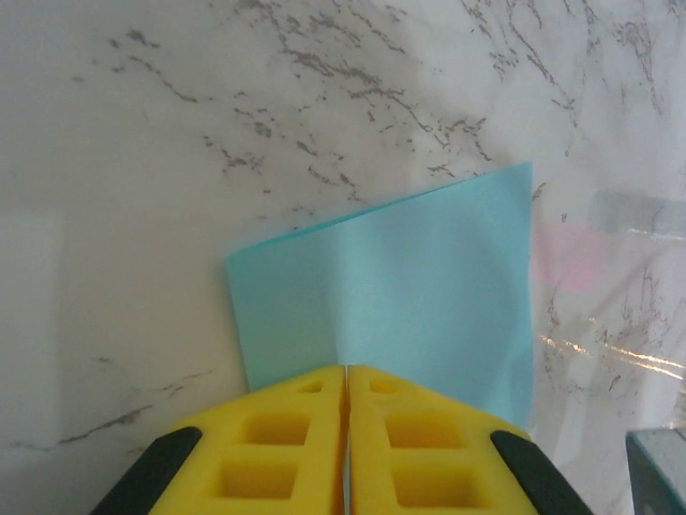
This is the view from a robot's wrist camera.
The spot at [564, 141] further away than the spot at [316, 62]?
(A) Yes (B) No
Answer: A
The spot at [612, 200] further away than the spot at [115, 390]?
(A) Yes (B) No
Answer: A
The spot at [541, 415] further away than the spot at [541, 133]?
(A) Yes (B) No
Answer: A
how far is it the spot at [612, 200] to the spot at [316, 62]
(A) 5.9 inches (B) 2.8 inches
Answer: A
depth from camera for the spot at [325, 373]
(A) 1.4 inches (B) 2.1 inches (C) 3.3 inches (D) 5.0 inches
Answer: C
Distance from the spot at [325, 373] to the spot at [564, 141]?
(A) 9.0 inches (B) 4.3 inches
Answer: B
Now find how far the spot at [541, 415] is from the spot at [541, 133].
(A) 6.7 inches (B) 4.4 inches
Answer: B
